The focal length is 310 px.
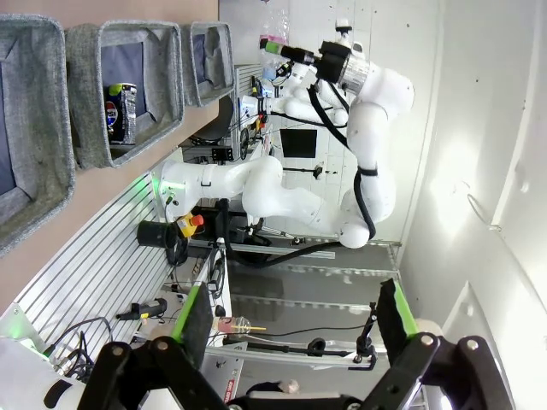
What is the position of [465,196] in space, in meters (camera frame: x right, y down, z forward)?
(1.652, -0.113, 2.355)

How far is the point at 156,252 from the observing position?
1.011m

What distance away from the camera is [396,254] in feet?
12.895

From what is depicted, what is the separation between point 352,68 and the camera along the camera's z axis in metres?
0.606

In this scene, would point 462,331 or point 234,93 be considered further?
point 462,331

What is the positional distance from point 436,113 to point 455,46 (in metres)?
0.834

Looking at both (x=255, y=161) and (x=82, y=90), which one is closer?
(x=82, y=90)

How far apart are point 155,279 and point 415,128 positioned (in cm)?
327.5

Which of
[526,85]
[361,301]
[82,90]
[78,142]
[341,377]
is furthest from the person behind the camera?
[361,301]

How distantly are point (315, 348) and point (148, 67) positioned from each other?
1.489 metres

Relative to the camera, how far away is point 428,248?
9.955 ft

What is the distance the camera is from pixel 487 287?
182.3 cm

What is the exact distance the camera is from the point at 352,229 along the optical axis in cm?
84.0

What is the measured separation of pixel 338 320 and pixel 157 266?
8.523 ft

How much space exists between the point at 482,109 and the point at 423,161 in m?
1.354

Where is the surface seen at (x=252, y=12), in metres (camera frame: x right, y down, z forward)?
(-0.274, -2.293, 3.103)

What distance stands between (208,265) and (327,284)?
260.7 cm

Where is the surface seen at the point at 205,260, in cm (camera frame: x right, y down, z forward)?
(-30.4, 22.1, 130.1)

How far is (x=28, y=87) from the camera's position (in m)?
0.271

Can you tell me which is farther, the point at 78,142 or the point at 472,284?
the point at 472,284

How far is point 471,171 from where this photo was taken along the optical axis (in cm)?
227.0

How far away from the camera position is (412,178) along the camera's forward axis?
3537 millimetres

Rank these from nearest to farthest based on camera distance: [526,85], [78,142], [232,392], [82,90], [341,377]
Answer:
[82,90] < [78,142] < [232,392] < [526,85] < [341,377]
